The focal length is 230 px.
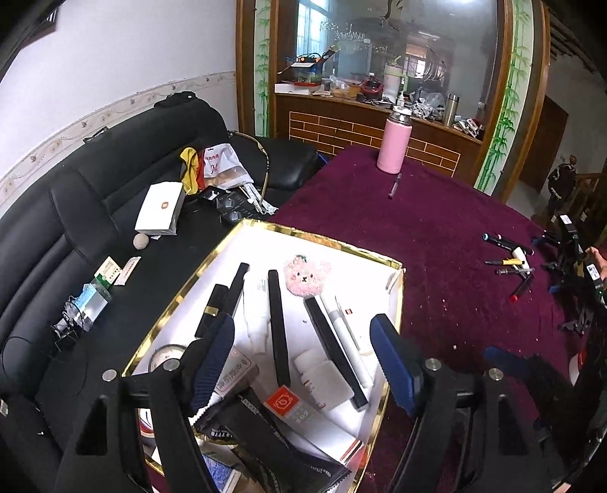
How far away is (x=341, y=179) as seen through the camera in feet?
1.661

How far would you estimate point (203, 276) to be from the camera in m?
0.258

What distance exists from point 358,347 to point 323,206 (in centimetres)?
26.8

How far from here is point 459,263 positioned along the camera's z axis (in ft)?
1.150

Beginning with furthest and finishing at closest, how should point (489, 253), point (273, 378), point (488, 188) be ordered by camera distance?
point (488, 188), point (489, 253), point (273, 378)

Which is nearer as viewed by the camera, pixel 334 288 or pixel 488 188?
pixel 334 288

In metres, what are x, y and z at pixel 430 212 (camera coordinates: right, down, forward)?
(0.280, -0.092, 0.450)

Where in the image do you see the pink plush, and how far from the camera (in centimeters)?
(307, 278), 27.3 centimeters

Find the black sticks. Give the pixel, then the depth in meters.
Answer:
(277, 326), 0.243 meters

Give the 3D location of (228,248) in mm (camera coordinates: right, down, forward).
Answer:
(-96, -9, 292)

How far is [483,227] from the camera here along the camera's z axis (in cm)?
43.7

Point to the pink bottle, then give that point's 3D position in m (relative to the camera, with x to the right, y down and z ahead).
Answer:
(394, 142), at (0.230, -0.282, 0.501)

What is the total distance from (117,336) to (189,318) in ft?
1.862

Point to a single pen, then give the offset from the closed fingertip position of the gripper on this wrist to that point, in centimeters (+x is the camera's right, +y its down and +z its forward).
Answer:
[395,184], offset (22.1, -20.2, 37.8)

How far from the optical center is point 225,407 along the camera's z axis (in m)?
0.159

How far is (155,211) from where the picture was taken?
0.779 metres

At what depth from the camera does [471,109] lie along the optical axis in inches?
33.15

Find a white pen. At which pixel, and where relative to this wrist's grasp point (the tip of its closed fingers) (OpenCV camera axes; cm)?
(343, 334), offset (4.6, 5.3, 11.4)

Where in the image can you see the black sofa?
(76, 197)

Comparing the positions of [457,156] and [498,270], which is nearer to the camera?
[498,270]

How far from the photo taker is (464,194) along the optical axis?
53.9 centimetres

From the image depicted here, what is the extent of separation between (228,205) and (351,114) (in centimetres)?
77.3

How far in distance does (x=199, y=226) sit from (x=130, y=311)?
1.428 feet
